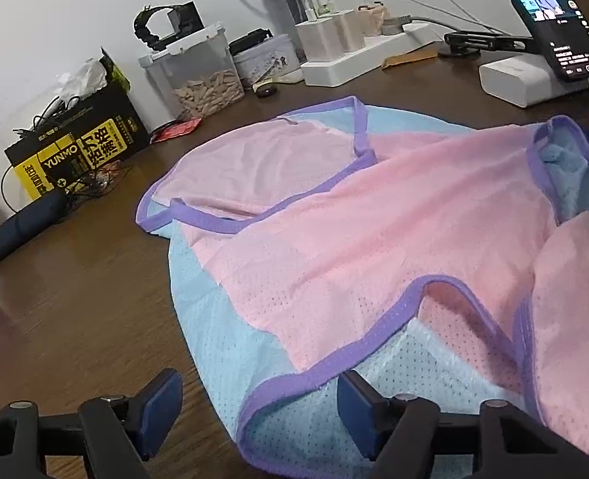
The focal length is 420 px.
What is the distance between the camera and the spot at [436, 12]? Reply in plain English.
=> Approximately 791mm.
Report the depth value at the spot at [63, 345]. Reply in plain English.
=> It's roughly 254mm from the lens.
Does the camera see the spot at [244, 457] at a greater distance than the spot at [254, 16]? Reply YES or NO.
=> NO
